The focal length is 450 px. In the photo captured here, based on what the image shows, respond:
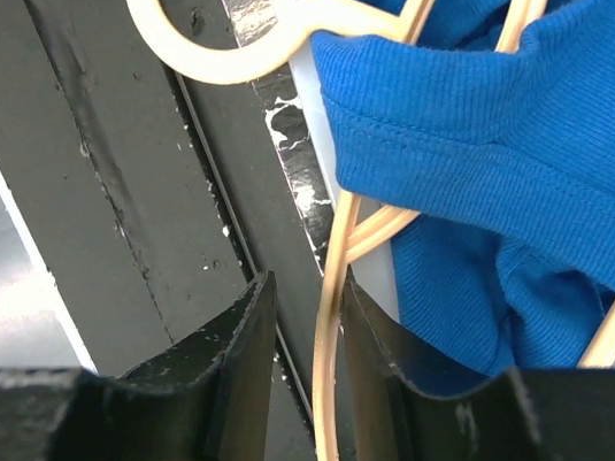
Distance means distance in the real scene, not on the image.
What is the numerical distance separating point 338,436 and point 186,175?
191mm

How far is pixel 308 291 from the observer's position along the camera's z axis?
27.1 cm

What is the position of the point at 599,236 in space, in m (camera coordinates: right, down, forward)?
(0.086, 0.002, 0.131)

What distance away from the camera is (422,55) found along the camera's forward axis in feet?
0.37

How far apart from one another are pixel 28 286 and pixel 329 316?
0.23m

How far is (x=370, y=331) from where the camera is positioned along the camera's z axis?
0.10 metres

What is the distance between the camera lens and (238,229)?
267mm

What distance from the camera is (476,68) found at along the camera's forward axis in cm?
11.2

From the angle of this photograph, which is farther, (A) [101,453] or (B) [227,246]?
(B) [227,246]

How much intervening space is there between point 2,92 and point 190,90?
0.11 metres

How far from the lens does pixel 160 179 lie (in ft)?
0.85

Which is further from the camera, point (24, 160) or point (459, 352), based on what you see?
point (24, 160)

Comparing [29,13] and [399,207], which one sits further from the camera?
[29,13]

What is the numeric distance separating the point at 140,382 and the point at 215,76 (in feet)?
0.32

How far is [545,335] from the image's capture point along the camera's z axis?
0.15 meters

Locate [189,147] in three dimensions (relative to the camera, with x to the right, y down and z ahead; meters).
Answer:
(-0.067, -0.047, 0.255)

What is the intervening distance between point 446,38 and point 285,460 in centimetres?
26.8

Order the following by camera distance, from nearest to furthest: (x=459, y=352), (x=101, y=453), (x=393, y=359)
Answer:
1. (x=101, y=453)
2. (x=393, y=359)
3. (x=459, y=352)

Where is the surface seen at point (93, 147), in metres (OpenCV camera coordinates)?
(-0.124, -0.048, 0.260)

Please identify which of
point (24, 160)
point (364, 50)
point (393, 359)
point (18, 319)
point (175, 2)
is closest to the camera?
point (393, 359)

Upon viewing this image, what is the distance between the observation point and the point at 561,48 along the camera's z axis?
11.8 cm

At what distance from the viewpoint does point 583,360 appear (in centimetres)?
14.8

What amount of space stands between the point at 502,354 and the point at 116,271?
0.730 ft
